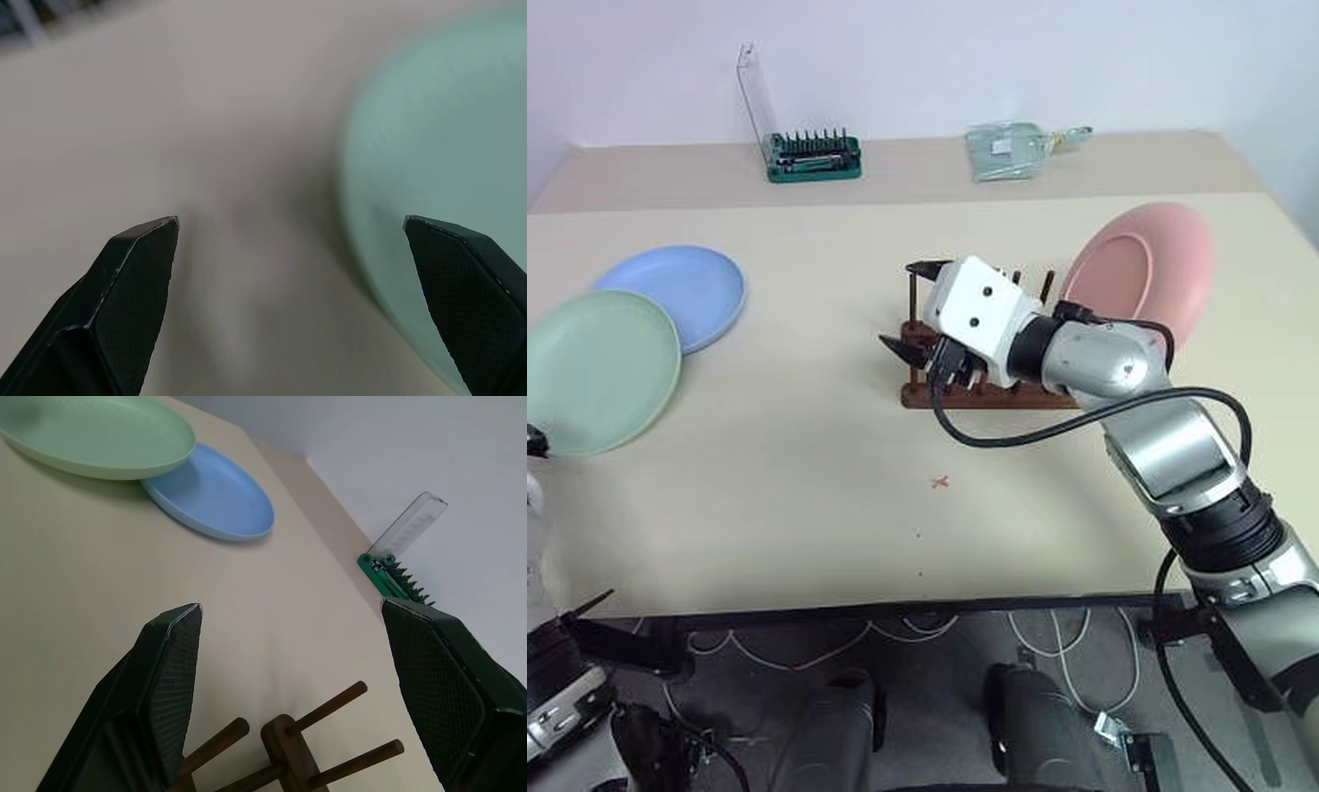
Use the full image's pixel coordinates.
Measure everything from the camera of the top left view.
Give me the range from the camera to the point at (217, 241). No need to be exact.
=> 0.12 meters
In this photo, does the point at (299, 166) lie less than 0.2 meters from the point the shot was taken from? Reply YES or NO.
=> YES
